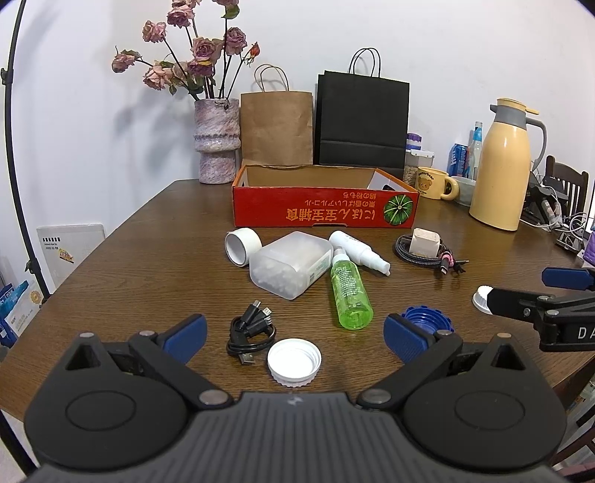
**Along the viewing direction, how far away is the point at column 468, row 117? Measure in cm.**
Approximately 78.8 centimetres.

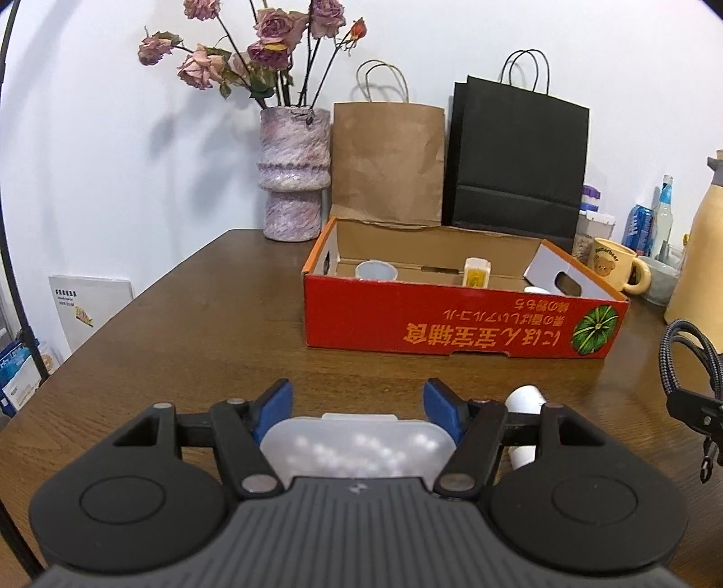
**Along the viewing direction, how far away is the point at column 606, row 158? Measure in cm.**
Approximately 56.9 centimetres.

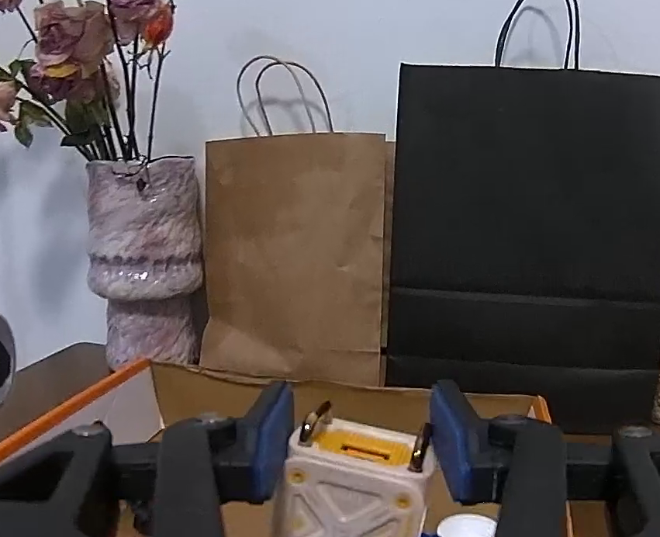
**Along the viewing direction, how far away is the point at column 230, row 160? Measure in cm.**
Approximately 61.2 centimetres.

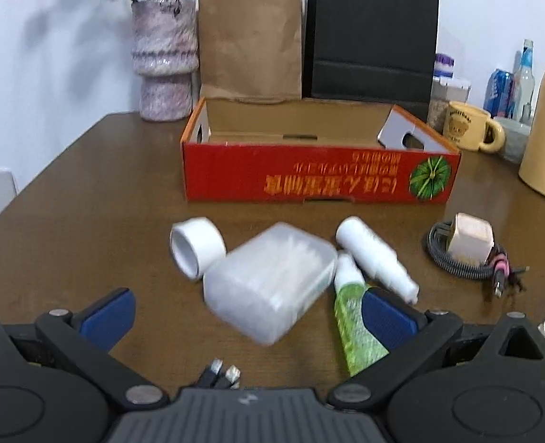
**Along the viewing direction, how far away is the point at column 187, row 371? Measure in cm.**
Approximately 20.9 centimetres.

